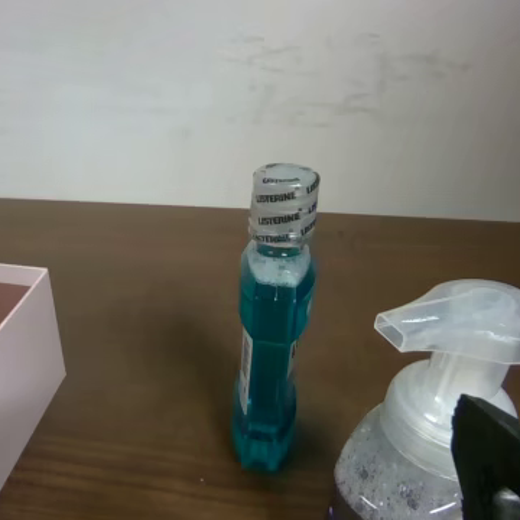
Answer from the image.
From the wrist camera's view, if the gripper slides left, is it moving away from or toward the small bottle at (475,322)?
away from
In a frame centered on the small bottle at (475,322) with image x pointing right, is the x coordinate of the blue mouthwash bottle at (276,262) positive or negative?
negative
